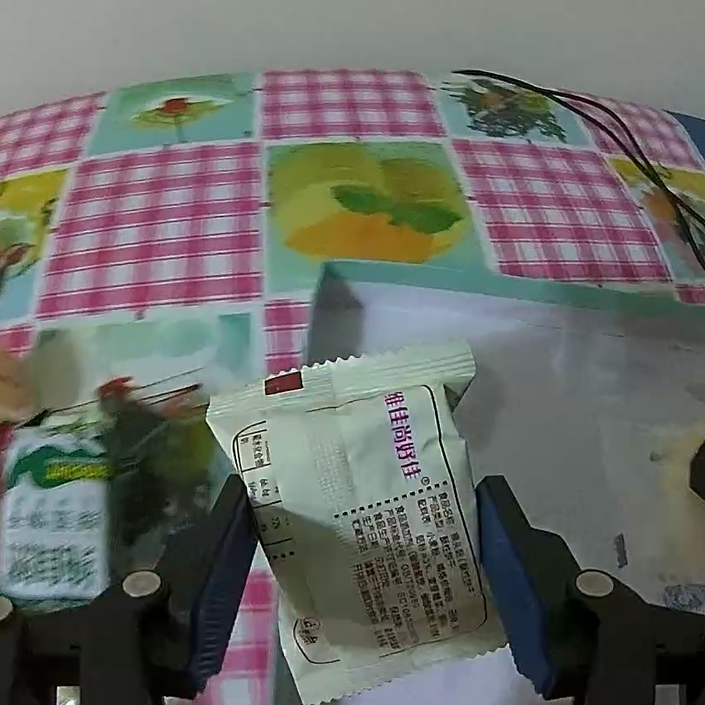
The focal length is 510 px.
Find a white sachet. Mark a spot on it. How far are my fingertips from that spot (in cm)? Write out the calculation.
Where the fingertips would meet: pixel (360, 489), depth ~ 13.1 cm
White sachet: pixel (353, 459), depth ~ 10.9 cm
Forward = object depth - fingertip depth = 10.9 - 13.1 = -2.2 cm
Right of the fingertips ~ -0.2 cm
Down from the fingertips ~ -1.3 cm
Straight-line distance = sqrt(forward**2 + right**2 + down**2) = sqrt((-2.2)**2 + (-0.2)**2 + (-1.3)**2) = 2.6 cm
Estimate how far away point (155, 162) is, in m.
0.279
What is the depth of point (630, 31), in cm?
33.5
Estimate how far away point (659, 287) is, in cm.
26.8
